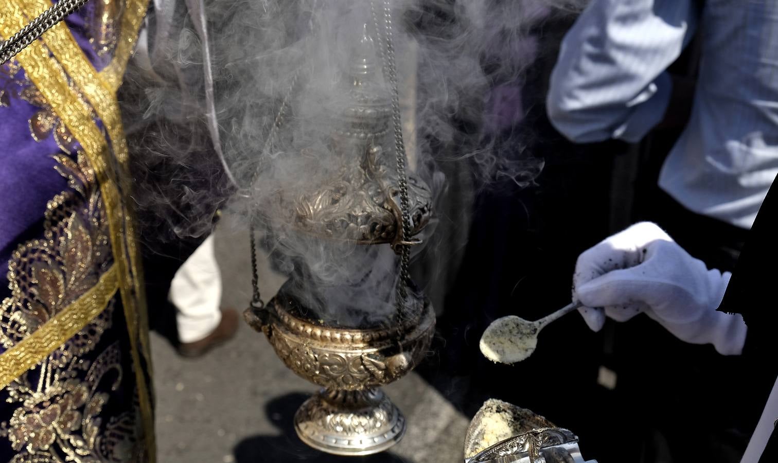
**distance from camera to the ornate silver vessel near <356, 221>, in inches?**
25.4

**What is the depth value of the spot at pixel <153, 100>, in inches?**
32.4

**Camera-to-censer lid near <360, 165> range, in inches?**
26.2

